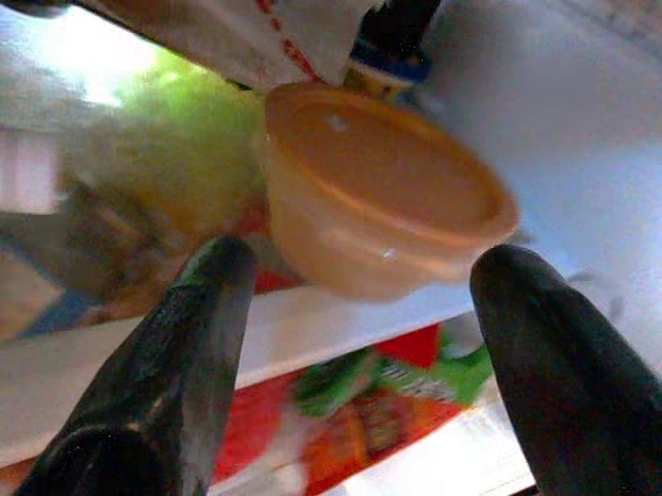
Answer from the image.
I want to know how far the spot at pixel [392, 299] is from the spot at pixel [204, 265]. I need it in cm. My estimate is 14.8 centimetres.
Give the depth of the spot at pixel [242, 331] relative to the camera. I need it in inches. About 3.5 inches from the camera.
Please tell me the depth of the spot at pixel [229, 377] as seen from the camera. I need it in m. About 0.079 metres.
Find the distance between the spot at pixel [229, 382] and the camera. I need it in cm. About 7.9 centimetres from the camera.
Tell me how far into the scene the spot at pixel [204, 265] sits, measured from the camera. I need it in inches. The spot at pixel [204, 265] sits about 3.3 inches away.
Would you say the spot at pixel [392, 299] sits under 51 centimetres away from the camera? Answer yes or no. yes
